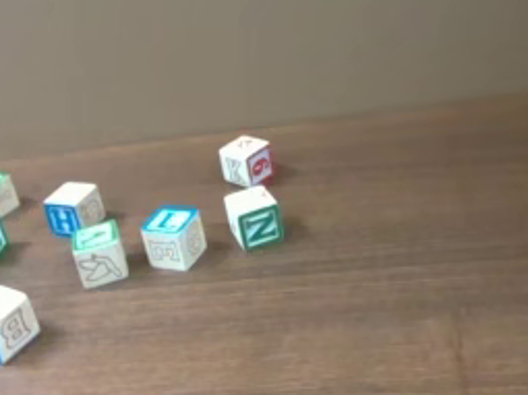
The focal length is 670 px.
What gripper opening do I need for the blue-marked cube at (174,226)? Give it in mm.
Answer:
about 40 mm
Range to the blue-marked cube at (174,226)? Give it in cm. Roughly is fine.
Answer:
about 44 cm
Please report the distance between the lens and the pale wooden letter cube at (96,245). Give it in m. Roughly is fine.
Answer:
about 0.44 m
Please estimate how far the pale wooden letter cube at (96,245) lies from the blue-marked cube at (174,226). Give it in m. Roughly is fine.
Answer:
about 0.05 m
